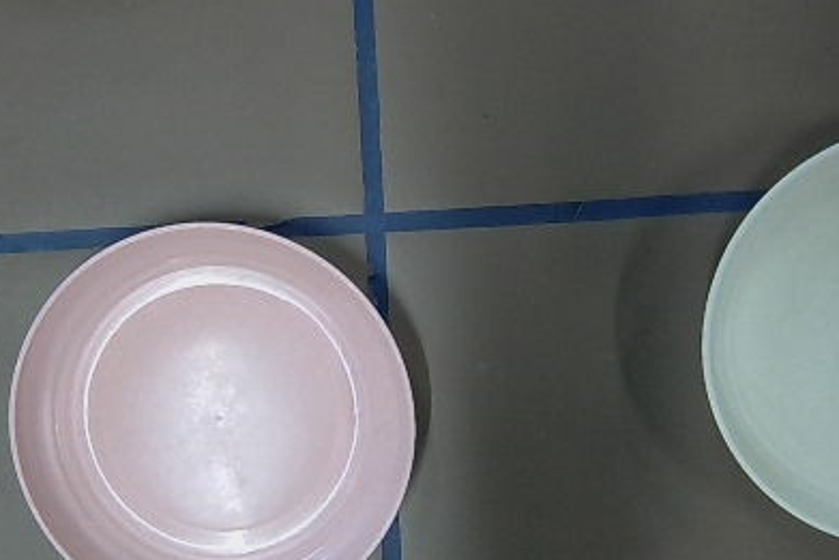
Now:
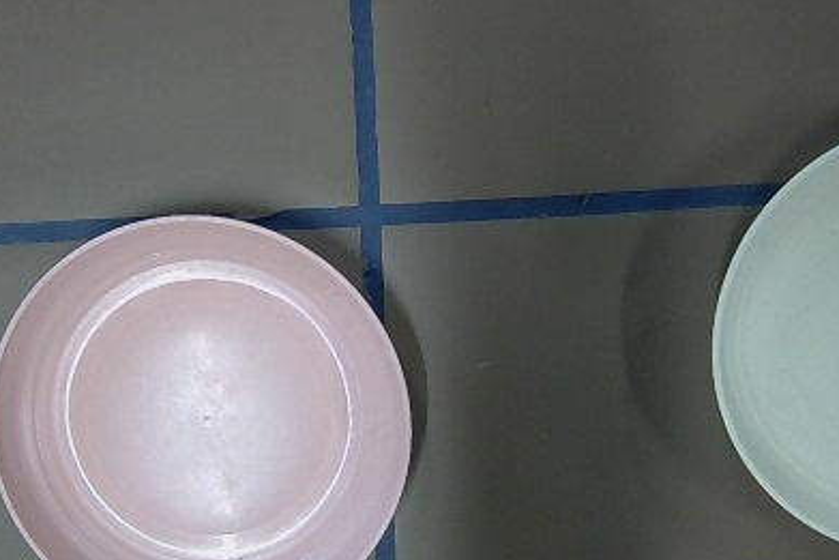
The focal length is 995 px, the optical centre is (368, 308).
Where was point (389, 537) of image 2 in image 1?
[394, 533]
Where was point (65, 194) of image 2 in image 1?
[84, 204]
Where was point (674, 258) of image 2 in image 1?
[666, 262]
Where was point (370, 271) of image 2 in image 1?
[374, 276]
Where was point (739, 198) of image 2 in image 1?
[725, 204]
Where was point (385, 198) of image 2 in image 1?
[389, 206]
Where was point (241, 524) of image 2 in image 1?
[252, 520]
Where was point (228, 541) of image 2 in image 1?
[239, 537]
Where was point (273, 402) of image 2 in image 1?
[283, 402]
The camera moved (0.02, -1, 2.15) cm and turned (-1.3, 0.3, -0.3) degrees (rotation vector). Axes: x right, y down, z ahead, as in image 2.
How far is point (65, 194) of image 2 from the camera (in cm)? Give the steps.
Match in image 1: (84, 204)
Lens distortion: small
Corrected for the turn = (84, 204) rotated by (1.3, -0.3, 0.3) degrees = (78, 179)
Parallax in y = 179 - 194 = -15 px
Pixels from centre = 179 - 308 = -129 px
Depth = (focal length * move down - pixels from centre * move ahead) / parallax = (995 * (-1) - (-129) * 2.15) / (-15) = (-995 - (-277.35)) / (-15) = -717.65 / (-15) = 47.8 cm
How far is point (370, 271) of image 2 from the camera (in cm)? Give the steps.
Match in image 1: (374, 276)
Lens distortion: small
Corrected for the turn = (374, 276) rotated by (1.3, -0.3, 0.3) degrees = (369, 253)
Parallax in y = 253 - 271 = -18 px
Pixels from centre = 253 - 308 = -55 px
Depth = (focal length * move down - pixels from centre * move ahead) / parallax = (995 * (-1) - (-55) * 2.15) / (-18) = (-995 - (-118.25)) / (-18) = -876.75 / (-18) = 48.7 cm
